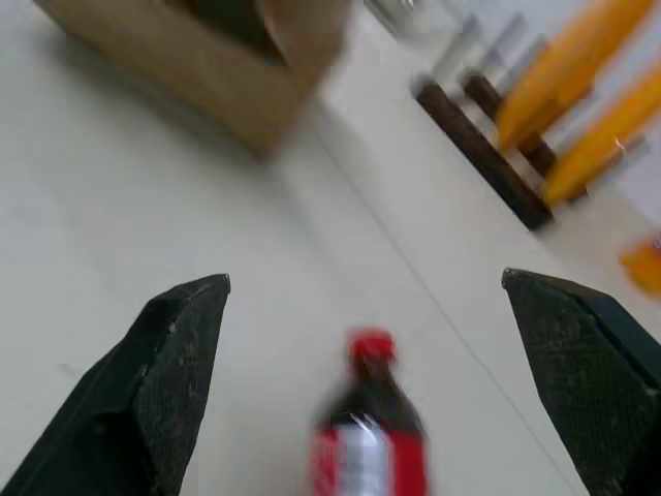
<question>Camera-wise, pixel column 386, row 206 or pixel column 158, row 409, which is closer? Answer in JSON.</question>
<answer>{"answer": "pixel column 158, row 409"}</answer>
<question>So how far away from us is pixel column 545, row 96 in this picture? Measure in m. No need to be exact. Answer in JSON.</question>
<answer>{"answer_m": 0.39}</answer>
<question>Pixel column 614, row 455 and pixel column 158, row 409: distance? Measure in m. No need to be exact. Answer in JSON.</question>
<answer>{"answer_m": 0.07}</answer>
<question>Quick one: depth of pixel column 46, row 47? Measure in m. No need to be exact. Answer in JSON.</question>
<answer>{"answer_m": 0.26}</answer>
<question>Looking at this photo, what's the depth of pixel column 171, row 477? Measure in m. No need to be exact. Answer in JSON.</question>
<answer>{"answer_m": 0.07}</answer>
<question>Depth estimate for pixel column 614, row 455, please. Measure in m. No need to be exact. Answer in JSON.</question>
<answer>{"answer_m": 0.06}</answer>
